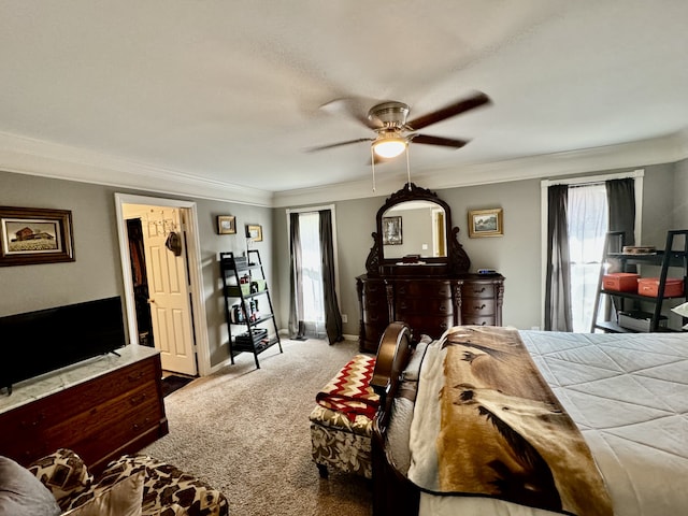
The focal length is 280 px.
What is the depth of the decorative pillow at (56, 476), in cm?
129.9
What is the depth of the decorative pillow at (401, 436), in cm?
137.5
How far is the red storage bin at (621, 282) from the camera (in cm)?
275.0
